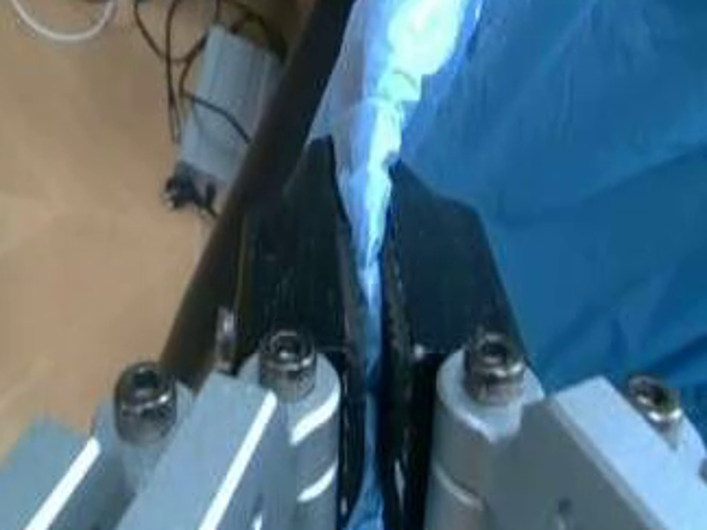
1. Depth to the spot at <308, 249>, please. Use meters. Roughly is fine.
0.11
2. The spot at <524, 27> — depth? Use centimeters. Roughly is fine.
19
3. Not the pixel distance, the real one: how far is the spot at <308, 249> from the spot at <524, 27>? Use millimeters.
106
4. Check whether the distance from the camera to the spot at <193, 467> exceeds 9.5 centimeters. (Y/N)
N
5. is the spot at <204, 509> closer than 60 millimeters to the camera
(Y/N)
N
